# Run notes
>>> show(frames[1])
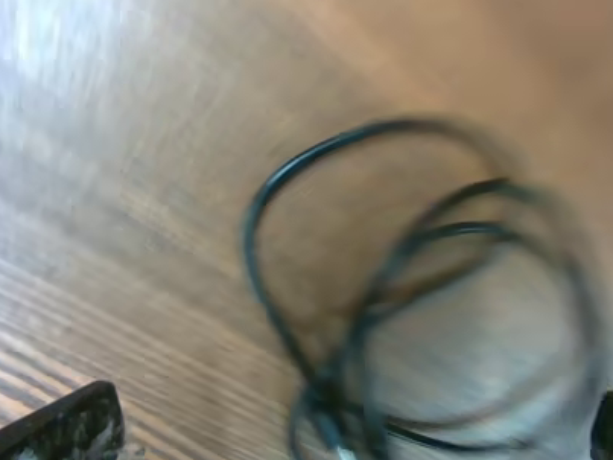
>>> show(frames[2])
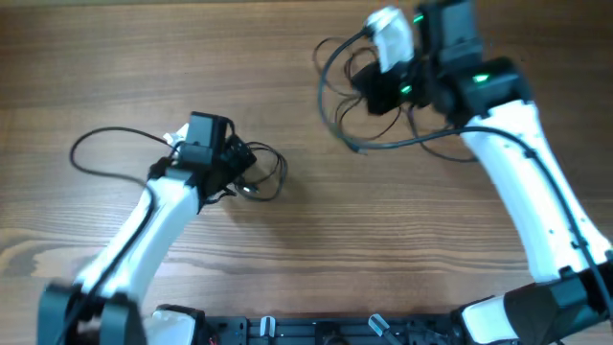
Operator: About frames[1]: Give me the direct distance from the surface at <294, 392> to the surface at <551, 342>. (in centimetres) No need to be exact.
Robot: 10 centimetres or so.
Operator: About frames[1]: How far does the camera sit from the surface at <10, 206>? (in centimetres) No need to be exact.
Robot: The depth is 14 centimetres.
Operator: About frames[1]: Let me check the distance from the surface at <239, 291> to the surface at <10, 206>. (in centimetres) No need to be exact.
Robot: approx 7 centimetres
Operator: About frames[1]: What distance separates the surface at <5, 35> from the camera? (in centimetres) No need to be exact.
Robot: I'd estimate 14 centimetres.
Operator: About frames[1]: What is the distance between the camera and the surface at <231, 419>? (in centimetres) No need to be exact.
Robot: The depth is 16 centimetres.
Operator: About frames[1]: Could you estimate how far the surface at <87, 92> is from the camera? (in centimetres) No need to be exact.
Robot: The surface at <87, 92> sits about 14 centimetres away.
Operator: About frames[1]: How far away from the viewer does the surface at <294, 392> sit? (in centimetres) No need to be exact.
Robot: 16 centimetres or so.
